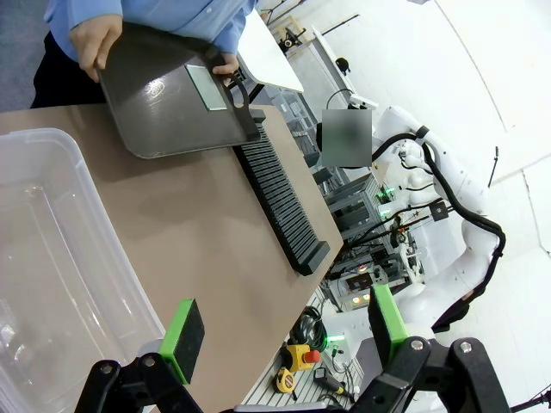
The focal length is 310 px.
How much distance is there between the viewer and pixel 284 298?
0.73 meters

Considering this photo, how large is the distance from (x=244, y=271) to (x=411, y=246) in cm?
241.7

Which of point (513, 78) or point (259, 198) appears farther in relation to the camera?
point (513, 78)

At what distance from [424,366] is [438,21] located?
448.5 cm

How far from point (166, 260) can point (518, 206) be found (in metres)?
4.64

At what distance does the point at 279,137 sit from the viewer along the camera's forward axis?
1.05 meters

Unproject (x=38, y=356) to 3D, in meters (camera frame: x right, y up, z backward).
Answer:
(-0.280, -0.172, -0.262)

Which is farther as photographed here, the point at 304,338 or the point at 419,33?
the point at 419,33

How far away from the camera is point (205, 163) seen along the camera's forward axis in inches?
26.61

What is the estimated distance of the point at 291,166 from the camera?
1038mm

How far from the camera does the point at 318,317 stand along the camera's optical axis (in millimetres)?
1040

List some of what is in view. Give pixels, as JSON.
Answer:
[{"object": "clear plastic rectangular tub", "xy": [52, 258]}]

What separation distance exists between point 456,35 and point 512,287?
3444mm

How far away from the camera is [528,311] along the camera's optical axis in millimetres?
2843

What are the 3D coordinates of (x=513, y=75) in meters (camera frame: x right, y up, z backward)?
(3.113, 1.779, -2.945)

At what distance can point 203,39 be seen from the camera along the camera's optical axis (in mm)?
675

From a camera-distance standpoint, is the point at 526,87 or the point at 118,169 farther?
the point at 526,87

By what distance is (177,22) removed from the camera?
55.5 cm
